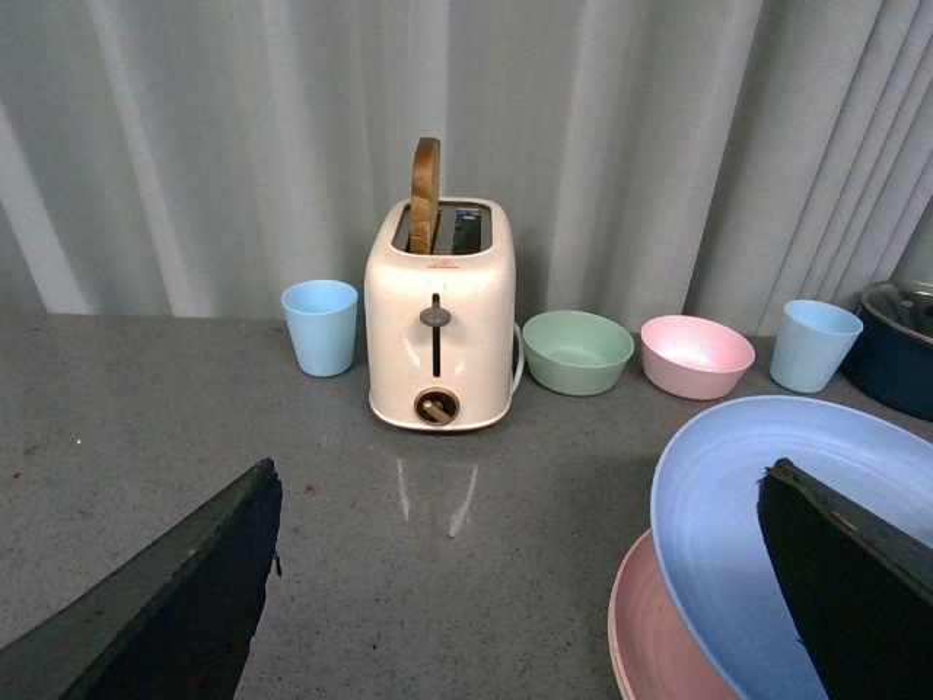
lateral and vertical gripper move to the pink plate near (656, 642):
right by 11.2 cm and down by 26.9 cm
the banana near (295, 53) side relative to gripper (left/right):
no banana in this image
